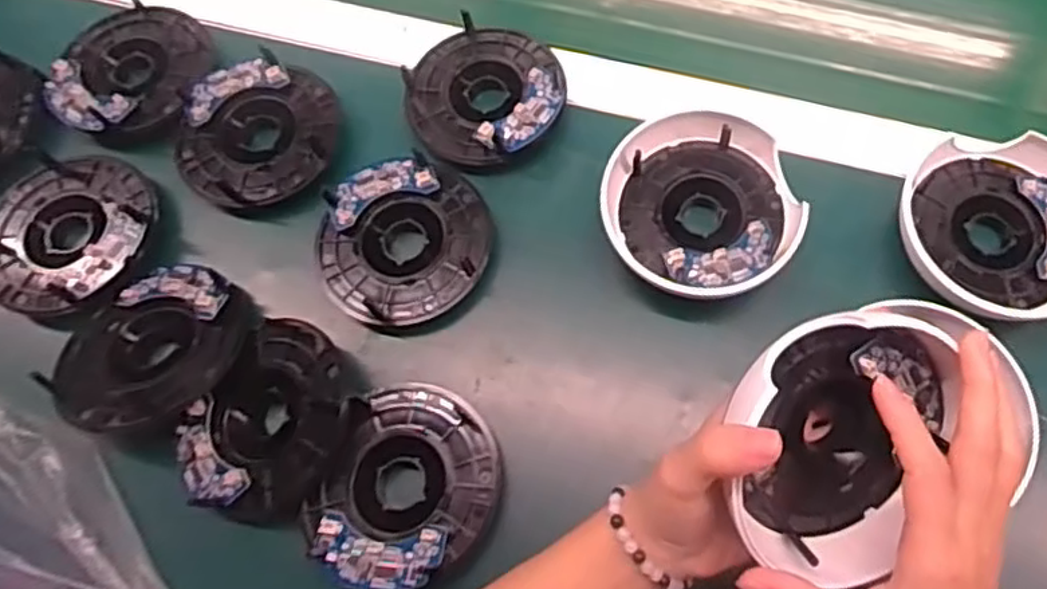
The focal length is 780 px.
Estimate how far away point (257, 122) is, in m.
0.48
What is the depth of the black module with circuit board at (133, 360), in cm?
43.1
